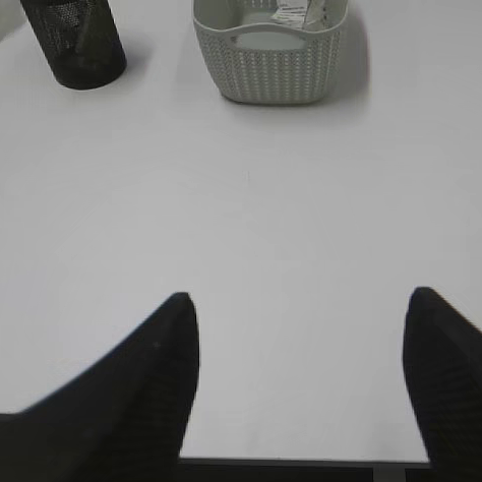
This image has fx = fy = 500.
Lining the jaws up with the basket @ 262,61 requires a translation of 3.1 cm left and 2.0 cm up.
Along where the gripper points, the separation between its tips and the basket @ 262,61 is 38.5 cm.
